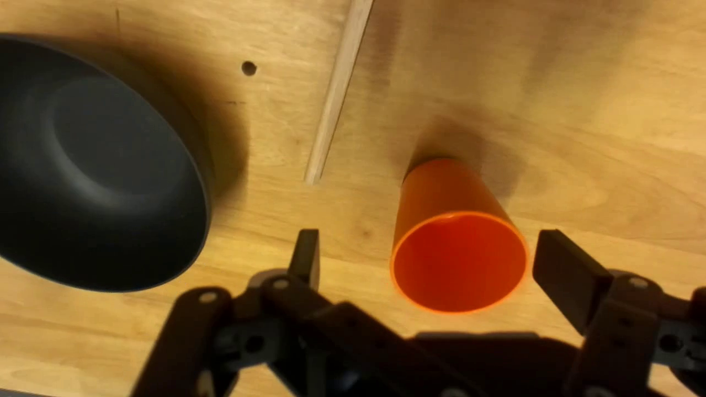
Which is nearer to the camera, would you say: pixel (147, 379) or pixel (358, 90)? Pixel (147, 379).
How far does the camera sit from the cup at (460, 265)? Around 24.5 cm.
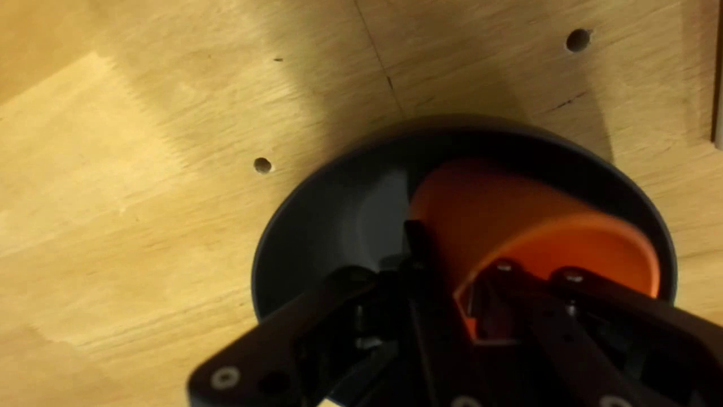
Which is nearer to the camera, would you say: pixel (152, 294) or the cup at (480, 209)? The cup at (480, 209).
How far does the camera sit from pixel (405, 373)? Around 8.7 cm.
